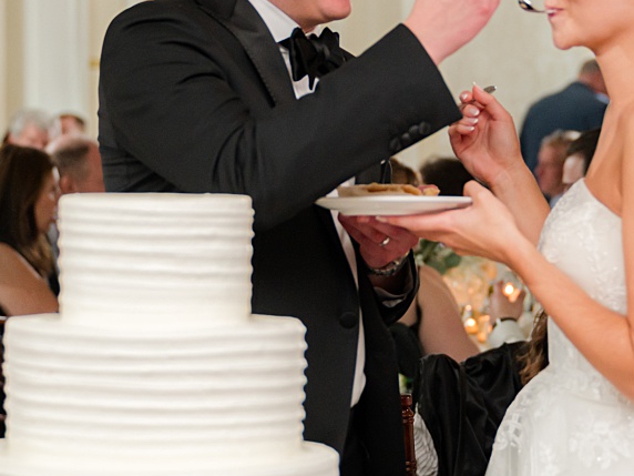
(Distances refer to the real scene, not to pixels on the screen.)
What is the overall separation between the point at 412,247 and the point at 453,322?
1741 millimetres

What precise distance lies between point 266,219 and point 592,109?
190 inches

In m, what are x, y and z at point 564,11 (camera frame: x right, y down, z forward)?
(0.33, -0.30, 2.06)

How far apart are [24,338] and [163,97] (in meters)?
0.70

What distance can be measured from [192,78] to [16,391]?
721 mm

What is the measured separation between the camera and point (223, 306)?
4.94 ft

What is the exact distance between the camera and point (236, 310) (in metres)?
1.52

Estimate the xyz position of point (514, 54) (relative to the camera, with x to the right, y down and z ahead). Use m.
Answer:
(0.86, -0.80, 6.83)

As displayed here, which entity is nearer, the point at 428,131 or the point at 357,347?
the point at 428,131

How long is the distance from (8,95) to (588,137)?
4575mm

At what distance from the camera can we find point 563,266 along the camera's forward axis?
6.66ft

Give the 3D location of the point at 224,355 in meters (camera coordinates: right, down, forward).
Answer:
(-0.08, 0.11, 1.44)

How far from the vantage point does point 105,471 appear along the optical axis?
4.65ft

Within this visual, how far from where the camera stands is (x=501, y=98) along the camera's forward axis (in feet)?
22.4

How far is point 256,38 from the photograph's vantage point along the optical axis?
2287 mm

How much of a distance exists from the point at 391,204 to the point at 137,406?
20.2 inches

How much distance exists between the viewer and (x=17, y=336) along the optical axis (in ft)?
4.88

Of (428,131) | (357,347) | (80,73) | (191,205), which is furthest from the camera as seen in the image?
(80,73)

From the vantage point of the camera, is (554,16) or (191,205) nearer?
(191,205)

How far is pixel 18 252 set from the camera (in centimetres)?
478

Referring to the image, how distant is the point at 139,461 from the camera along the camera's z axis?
1431 millimetres

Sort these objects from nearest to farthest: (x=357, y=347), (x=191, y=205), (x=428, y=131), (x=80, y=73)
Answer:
(x=191, y=205) < (x=428, y=131) < (x=357, y=347) < (x=80, y=73)

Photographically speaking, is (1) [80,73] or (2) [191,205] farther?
(1) [80,73]
